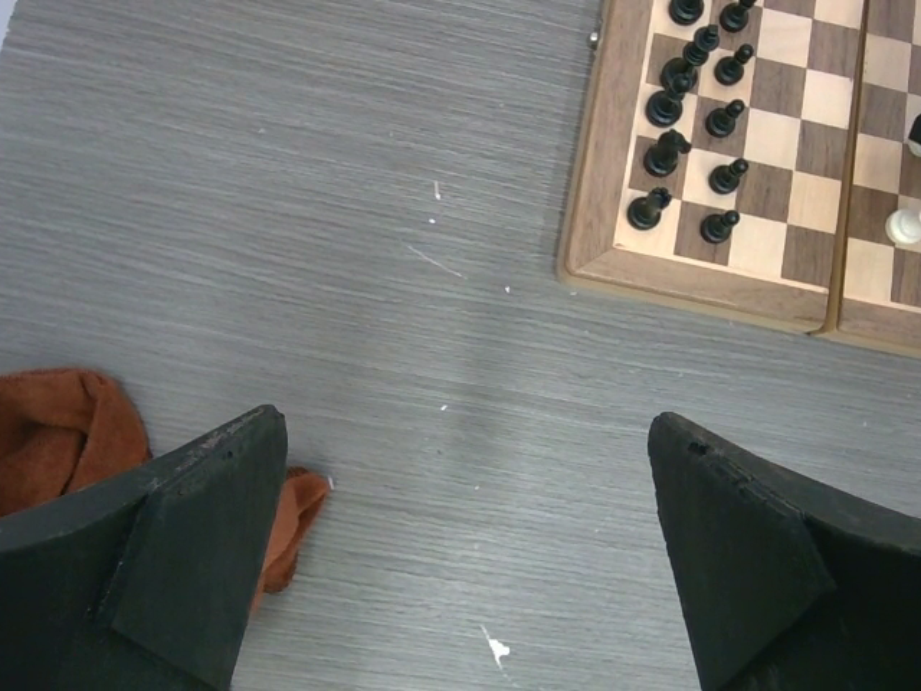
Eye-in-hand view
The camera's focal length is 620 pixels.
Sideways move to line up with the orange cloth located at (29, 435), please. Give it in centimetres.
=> left: 20.3
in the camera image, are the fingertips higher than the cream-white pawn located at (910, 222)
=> No.
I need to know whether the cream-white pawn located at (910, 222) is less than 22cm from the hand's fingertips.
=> No.
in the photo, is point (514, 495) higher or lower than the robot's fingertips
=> Lower.
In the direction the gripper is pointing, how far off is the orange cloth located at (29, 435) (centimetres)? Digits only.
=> 6.9
